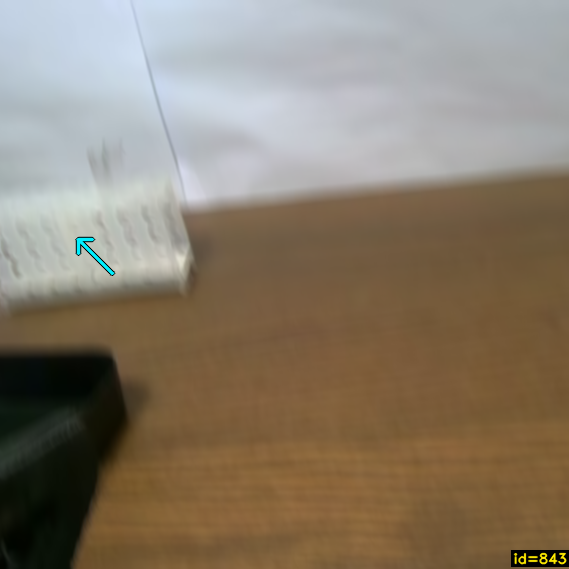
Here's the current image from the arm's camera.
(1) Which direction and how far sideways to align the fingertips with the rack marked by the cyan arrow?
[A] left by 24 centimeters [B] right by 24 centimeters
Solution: [A]
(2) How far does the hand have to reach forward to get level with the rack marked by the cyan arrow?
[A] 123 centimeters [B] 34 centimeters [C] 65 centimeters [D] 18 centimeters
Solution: [B]
